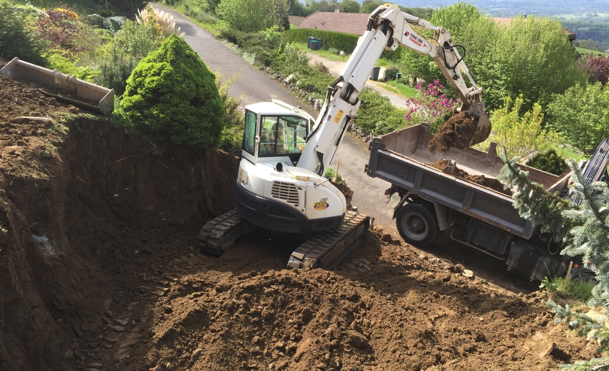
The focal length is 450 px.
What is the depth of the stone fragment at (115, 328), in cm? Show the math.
Edge pixels: (106, 325), (124, 329)
True span ≈ 23.2 cm
Span in the image = √((124 − 106)² + (329 − 325)²) = 18 px
Distance from the camera = focal length × true span / span in the image = 450 × 23.2 / 18 = 580.0 cm
